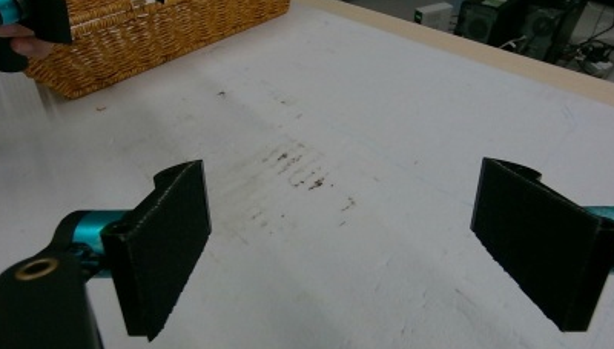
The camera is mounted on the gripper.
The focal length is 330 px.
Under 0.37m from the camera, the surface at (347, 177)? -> Yep
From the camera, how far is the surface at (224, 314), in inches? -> ~7.9in
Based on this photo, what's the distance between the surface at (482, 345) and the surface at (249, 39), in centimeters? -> ~45.0cm
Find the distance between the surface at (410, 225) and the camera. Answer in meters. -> ~0.236m
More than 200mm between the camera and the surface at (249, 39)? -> Yep
